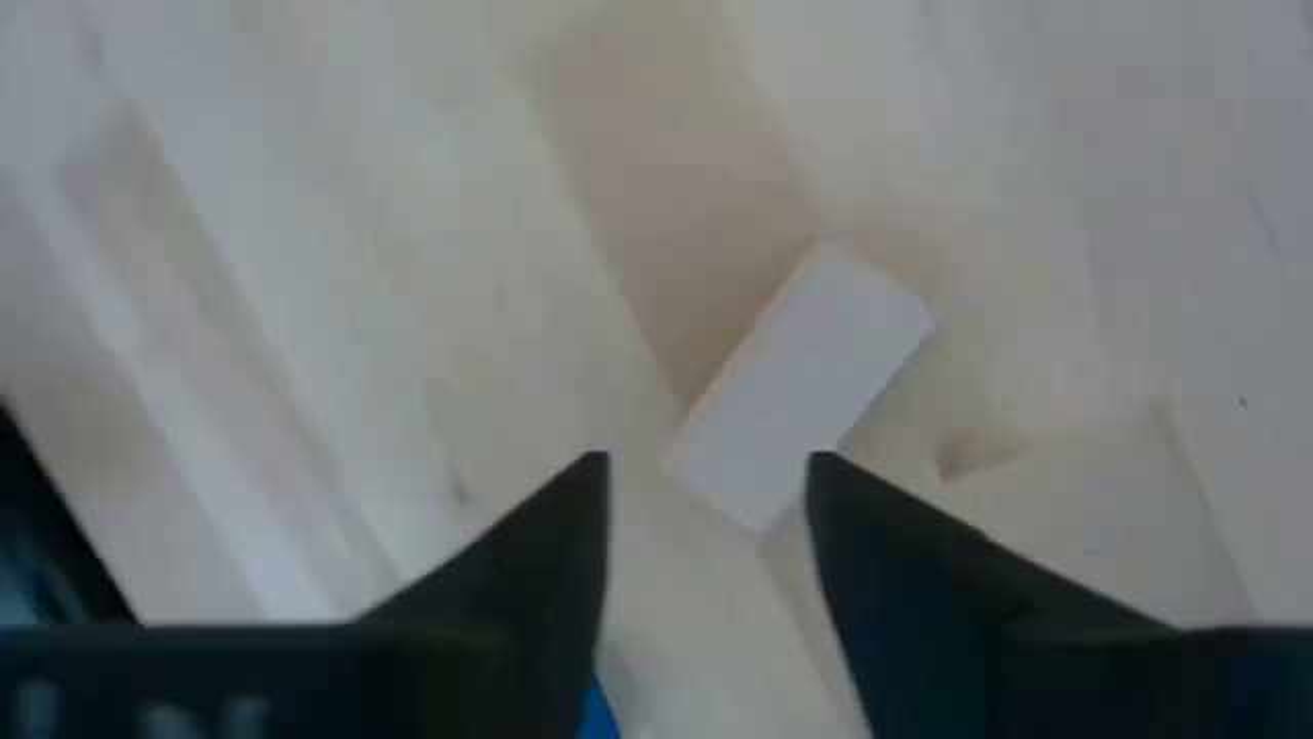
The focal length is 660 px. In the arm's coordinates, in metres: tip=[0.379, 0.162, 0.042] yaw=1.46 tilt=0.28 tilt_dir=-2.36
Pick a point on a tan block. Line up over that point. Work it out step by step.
Tan block: at (799, 384)
Spot straight below the gripper: (745, 412)
Offset right in the picture ≈ 0.012 m
Offset up in the picture ≈ 0.007 m
Picture right, in the arm's axes = (cos(yaw), sin(yaw)) = (cos(1.46), sin(1.46)) = (0.111, 0.994)
Picture up, in the arm's axes = (-sin(yaw), cos(yaw)) = (-0.994, 0.111)
Move = offset right × picture right + offset up × picture up = 0.012 × (0.111, 0.994) + 0.007 × (-0.994, 0.111) = (-0.006, 0.013) m
Target = tip + move = (0.379, 0.162) + (-0.006, 0.013) = (0.373, 0.175) m
Distance to move = √((-0.006)² + 0.013²) = 0.014 m
Lined up already (within 0.02 m)? 0.014 < 0.02, so yes
